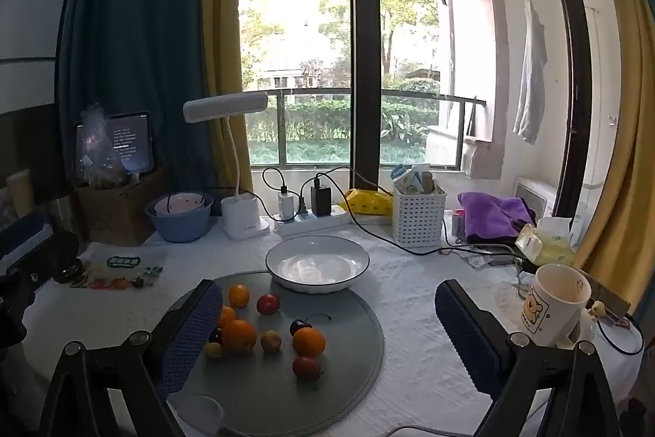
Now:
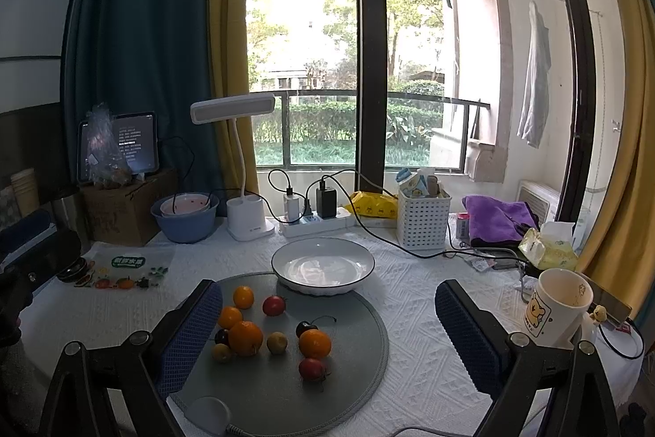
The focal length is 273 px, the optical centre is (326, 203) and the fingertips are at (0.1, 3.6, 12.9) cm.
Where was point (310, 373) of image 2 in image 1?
[304, 371]
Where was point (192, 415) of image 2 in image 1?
[185, 414]
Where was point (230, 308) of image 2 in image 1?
[224, 307]
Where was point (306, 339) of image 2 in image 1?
[299, 337]
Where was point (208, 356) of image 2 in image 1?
[203, 355]
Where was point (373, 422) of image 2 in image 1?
[368, 420]
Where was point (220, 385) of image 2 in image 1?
[214, 384]
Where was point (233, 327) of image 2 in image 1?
[226, 325]
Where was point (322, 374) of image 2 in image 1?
[316, 372]
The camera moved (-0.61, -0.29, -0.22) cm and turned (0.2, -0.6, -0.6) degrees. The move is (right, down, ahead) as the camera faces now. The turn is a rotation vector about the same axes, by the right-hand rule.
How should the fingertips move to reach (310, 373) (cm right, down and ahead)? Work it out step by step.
Match in image 1: (304, 371)
Lens distortion: too large to triangulate
Estimated depth ≈ 25.2 cm
Right of the camera ≈ -1.7 cm
Down from the camera ≈ 18.3 cm
Offset = (right, down, depth) − fingertips = (-1.7, 18.3, 25.2) − (0.1, 3.6, 12.9) = (-1.8, 14.7, 12.3) cm
Is that point where the fingertips would close? no
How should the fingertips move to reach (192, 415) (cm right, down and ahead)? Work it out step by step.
Match in image 1: (185, 414)
Lens distortion: too large to triangulate
Estimated depth ≈ 19.2 cm
Right of the camera ≈ -13.8 cm
Down from the camera ≈ 21.9 cm
Offset = (right, down, depth) − fingertips = (-13.8, 21.9, 19.2) − (0.1, 3.6, 12.9) = (-13.9, 18.3, 6.3) cm
Is that point where the fingertips would close? no
